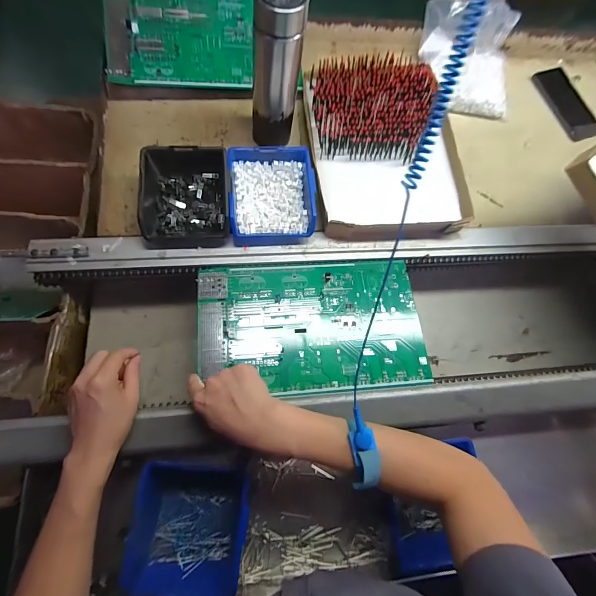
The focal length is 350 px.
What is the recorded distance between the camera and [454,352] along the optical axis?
59.9cm

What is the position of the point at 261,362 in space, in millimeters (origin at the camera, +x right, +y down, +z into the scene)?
(-48, 85, 463)

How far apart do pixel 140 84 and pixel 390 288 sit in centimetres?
49.8

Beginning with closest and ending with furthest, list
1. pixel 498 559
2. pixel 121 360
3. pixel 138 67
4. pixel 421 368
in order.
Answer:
pixel 498 559
pixel 121 360
pixel 421 368
pixel 138 67

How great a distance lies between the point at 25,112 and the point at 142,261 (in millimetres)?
365

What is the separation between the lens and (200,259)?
50.2 centimetres

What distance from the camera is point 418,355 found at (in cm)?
48.8

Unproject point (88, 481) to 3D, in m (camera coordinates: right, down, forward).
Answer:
(-0.210, 0.183, 0.353)

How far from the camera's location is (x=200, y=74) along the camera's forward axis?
555mm

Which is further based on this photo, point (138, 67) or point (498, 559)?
point (138, 67)

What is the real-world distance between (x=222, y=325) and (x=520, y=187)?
1.832ft

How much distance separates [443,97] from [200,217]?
0.39 m

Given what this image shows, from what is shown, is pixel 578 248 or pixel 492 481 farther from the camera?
pixel 578 248

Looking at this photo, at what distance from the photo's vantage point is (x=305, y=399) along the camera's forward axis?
1.462 ft

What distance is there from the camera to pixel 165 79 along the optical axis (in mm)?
543

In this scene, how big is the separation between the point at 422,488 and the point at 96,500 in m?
0.33

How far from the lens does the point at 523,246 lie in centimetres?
56.7

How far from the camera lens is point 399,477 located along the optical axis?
352 millimetres

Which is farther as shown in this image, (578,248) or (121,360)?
(578,248)

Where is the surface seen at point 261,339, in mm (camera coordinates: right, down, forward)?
(-50, 55, 473)

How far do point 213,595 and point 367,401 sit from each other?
0.873ft

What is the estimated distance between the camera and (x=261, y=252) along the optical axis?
512mm

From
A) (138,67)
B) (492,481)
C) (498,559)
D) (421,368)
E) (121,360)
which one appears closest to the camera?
(498,559)
